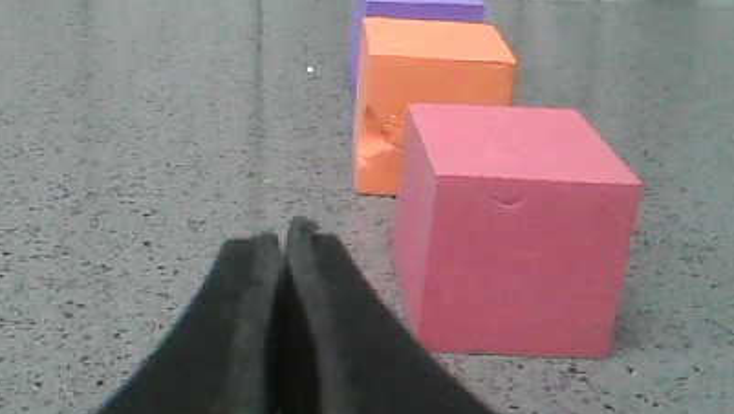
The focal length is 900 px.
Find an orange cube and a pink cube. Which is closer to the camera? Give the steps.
Orange cube: at (414, 63), depth ~ 35.7 cm
Pink cube: at (517, 206), depth ~ 26.0 cm
Comparison: 26.0 < 35.7
Closer to the camera: pink cube
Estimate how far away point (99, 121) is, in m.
0.44
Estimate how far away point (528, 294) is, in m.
0.27
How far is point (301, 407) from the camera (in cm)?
9.3
